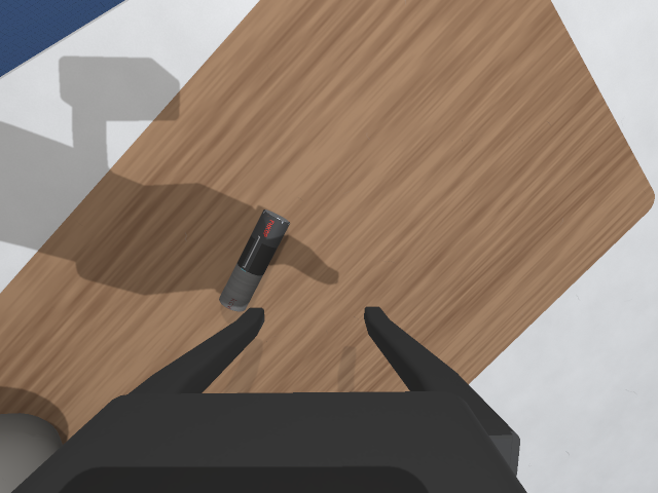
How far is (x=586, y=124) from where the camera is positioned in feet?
0.71

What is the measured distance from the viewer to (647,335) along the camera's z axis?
11.14 inches

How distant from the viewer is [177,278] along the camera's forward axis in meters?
0.19

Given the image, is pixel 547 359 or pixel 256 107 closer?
pixel 256 107

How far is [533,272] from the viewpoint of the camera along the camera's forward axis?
240 mm

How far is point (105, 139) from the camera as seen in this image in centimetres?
16.8

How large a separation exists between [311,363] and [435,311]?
0.10 meters

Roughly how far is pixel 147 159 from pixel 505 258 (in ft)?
0.85

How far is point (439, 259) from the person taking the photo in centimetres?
22.2

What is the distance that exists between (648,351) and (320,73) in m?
0.40

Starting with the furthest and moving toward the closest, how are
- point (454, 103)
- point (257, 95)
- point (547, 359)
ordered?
point (547, 359), point (454, 103), point (257, 95)

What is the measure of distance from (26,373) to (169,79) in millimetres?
206

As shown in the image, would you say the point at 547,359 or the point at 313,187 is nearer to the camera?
the point at 313,187

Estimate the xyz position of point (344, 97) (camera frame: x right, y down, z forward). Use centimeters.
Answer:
(1.0, -9.3, 18.3)

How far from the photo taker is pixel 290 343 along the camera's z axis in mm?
217

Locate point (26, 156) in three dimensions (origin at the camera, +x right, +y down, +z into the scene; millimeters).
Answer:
(-167, -50, 163)

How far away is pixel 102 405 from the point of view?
0.20m
